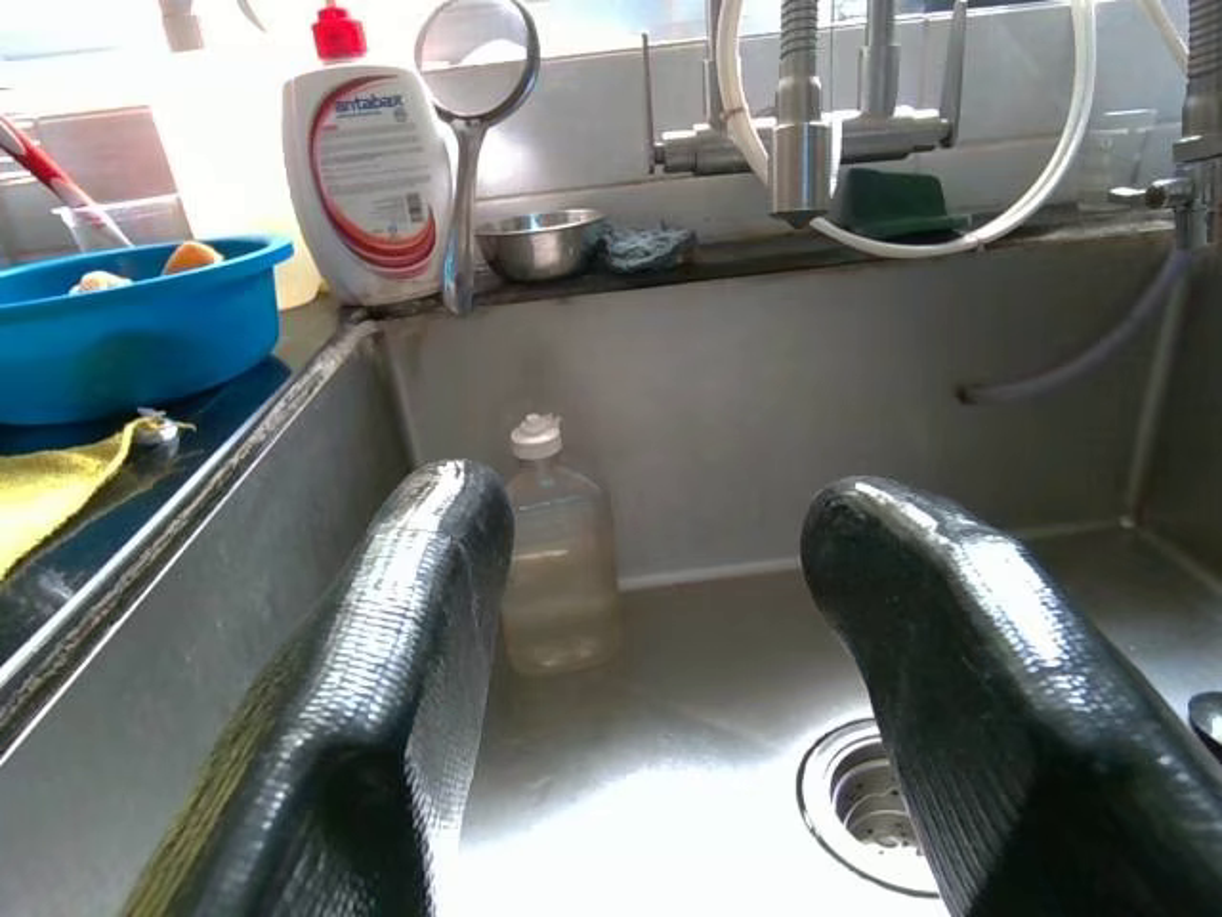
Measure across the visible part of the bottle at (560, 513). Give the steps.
Actual size: about 17.0 cm
Endpoints: (560, 419), (560, 671)
Size in the image = 671 - 419 = 252 px
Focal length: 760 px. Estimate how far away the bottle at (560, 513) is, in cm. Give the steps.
Distance from the camera = focal length * actual size / size in the image = 760 * 17.0 / 252 = 51.3 cm
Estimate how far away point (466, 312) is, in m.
0.48
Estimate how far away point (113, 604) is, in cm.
20.0
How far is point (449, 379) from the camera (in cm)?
50.4
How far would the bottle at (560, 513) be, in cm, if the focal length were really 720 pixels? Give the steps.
Distance from the camera = focal length * actual size / size in the image = 720 * 17.0 / 252 = 48.6 cm
